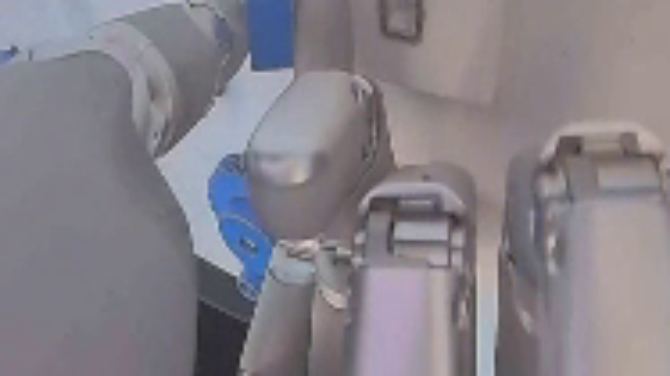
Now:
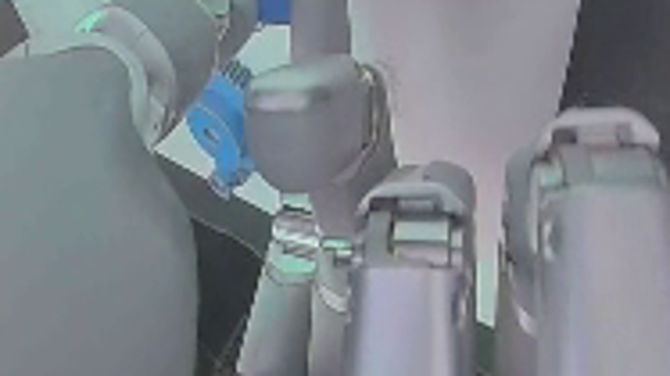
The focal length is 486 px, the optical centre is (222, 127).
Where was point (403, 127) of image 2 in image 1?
hidden
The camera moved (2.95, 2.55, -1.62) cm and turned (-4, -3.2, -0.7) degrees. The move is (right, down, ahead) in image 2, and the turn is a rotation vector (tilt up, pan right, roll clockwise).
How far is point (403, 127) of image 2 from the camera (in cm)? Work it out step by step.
Match in image 1: hidden, so can't triangulate
Depth by eye ~ 17.5 cm
